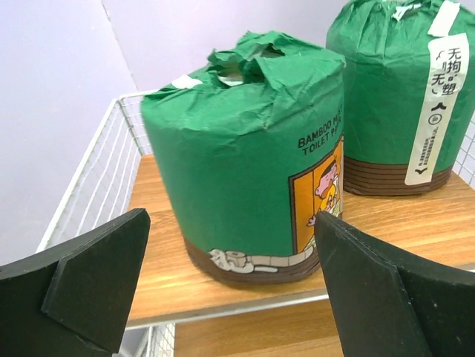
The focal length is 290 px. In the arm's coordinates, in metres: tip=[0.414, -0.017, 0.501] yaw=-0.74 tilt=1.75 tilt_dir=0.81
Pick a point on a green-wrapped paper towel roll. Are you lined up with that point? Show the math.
Green-wrapped paper towel roll: at (245, 132)
Spot straight below the gripper: (227, 218)
Offset right in the image ≈ 0.014 m
Offset up in the image ≈ 0.003 m
Image right, in the arm's axes = (cos(yaw), sin(yaw)) = (cos(-0.74), sin(-0.74)) = (0.738, -0.674)
Image up, in the arm's axes = (-sin(yaw), cos(yaw)) = (0.674, 0.738)
Move = offset right × image right + offset up × image up = 0.014 × (0.738, -0.674) + 0.003 × (0.674, 0.738) = (0.012, -0.007) m
New position = tip + move = (0.414, -0.017) + (0.012, -0.007) = (0.426, -0.024) m
Distance to move = √(0.012² + (-0.007)²) = 0.014 m
Lined up (within 0.02 m)? 0.014 < 0.02, so yes
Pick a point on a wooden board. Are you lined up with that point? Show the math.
Wooden board: at (431, 224)
Spot straight below the gripper: (227, 218)
Offset right in the image ≈ 0.141 m
Offset up in the image ≈ 0.039 m, after correcting for the viewing angle (in raw pixels, the point is below the landing spot)
Image right, in the arm's axes = (cos(yaw), sin(yaw)) = (cos(-0.74), sin(-0.74)) = (0.738, -0.674)
Image up, in the arm's axes = (-sin(yaw), cos(yaw)) = (0.674, 0.738)
Move = offset right × image right + offset up × image up = 0.141 × (0.738, -0.674) + 0.039 × (0.674, 0.738) = (0.130, -0.066) m
New position = tip + move = (0.414, -0.017) + (0.130, -0.066) = (0.544, -0.083) m
Distance to move = √(0.130² + (-0.066)²) = 0.146 m
Lined up (within 0.02 m)? 0.146 ≥ 0.02, so no
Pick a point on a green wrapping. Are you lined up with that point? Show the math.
Green wrapping: at (384, 50)
Spot straight below the gripper: (227, 218)
Offset right in the image ≈ 0.100 m
Offset up in the image ≈ 0.082 m
Image right, in the arm's axes = (cos(yaw), sin(yaw)) = (cos(-0.74), sin(-0.74)) = (0.738, -0.674)
Image up, in the arm's axes = (-sin(yaw), cos(yaw)) = (0.674, 0.738)
Move = offset right × image right + offset up × image up = 0.100 × (0.738, -0.674) + 0.082 × (0.674, 0.738) = (0.129, -0.007) m
New position = tip + move = (0.414, -0.017) + (0.129, -0.007) = (0.543, -0.024) m
Distance to move = √(0.129² + (-0.007)²) = 0.129 m
Lined up (within 0.02 m)? 0.129 ≥ 0.02, so no
